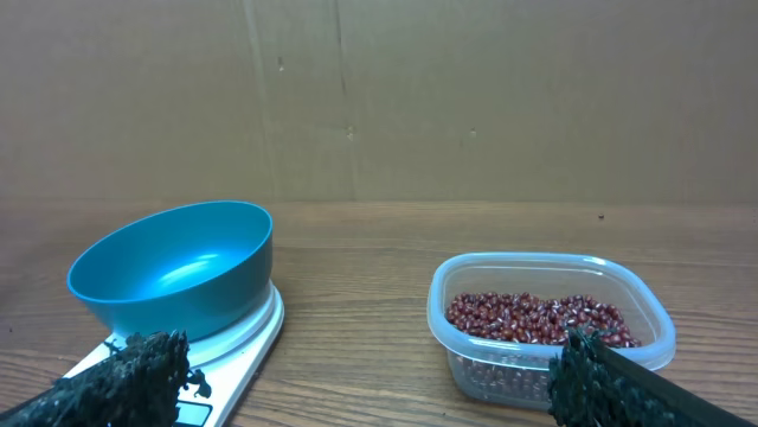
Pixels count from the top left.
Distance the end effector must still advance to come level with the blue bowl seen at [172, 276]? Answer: 10.2 inches
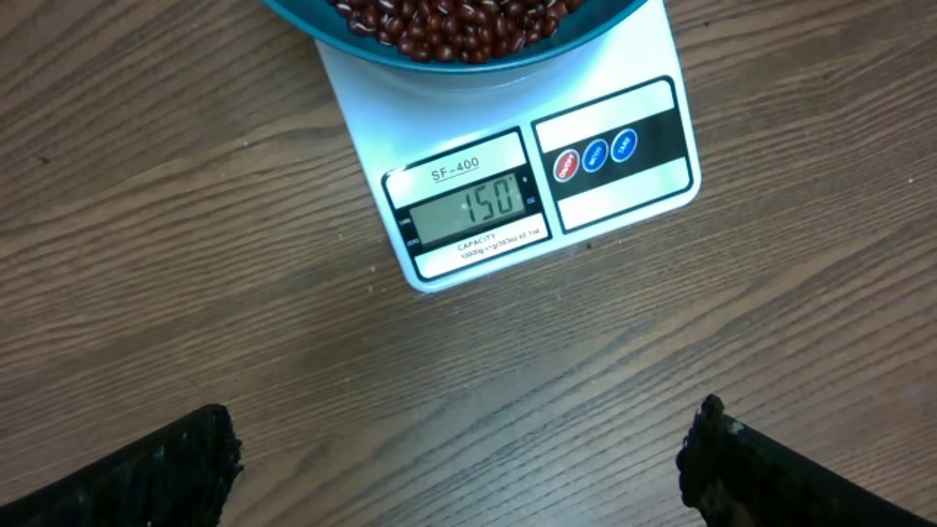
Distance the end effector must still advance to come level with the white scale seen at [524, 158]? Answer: 5.9 inches
